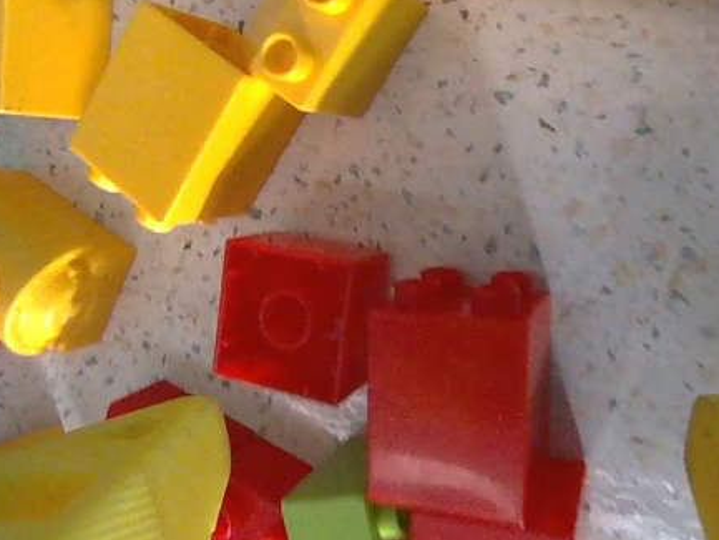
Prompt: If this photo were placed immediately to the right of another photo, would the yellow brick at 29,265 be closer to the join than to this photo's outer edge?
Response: yes

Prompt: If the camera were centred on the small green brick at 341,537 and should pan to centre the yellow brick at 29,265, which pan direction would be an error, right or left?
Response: right

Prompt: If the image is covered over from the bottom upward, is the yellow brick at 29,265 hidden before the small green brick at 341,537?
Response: no

